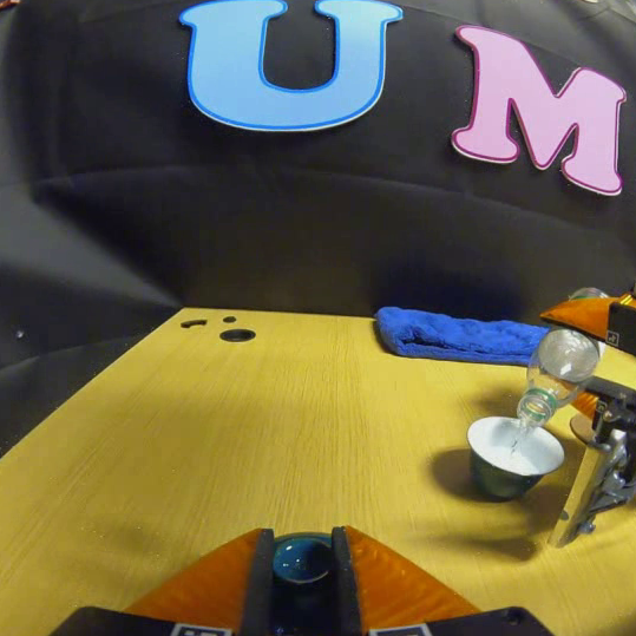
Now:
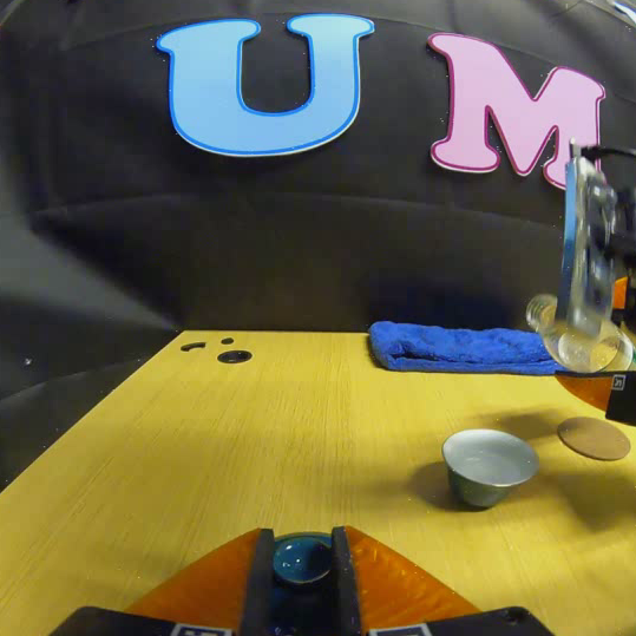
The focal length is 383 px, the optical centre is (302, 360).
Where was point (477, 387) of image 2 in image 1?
[487, 377]
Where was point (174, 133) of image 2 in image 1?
[190, 105]
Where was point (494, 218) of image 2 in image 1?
[511, 209]
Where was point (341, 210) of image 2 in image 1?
[356, 191]
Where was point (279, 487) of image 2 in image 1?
[289, 473]
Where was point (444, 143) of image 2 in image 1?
[465, 131]
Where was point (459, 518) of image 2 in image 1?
[470, 511]
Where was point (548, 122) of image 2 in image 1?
[569, 119]
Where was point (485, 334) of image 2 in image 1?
[493, 325]
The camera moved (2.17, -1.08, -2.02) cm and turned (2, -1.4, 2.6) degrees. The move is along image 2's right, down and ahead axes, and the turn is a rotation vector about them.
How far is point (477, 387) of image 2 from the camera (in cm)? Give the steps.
Same point in image 1: (487, 377)
Lens distortion: too large to triangulate
Depth: about 50.0 cm
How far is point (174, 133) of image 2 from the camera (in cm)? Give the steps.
Same point in image 1: (190, 105)
Lens distortion: too large to triangulate
Depth: about 47.2 cm
